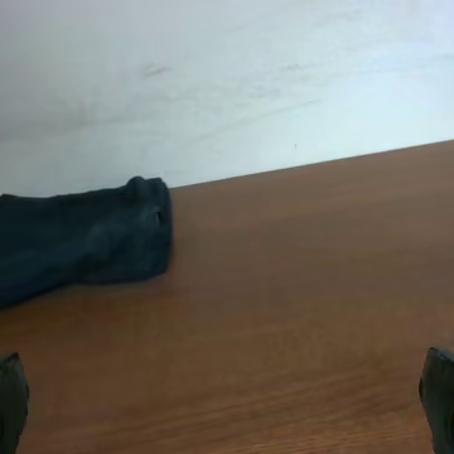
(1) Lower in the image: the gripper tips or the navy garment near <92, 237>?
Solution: the gripper tips
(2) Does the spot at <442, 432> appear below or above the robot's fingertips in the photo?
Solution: below
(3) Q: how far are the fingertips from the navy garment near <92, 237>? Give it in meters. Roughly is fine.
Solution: 0.39
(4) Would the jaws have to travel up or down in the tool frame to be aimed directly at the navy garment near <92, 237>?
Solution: down
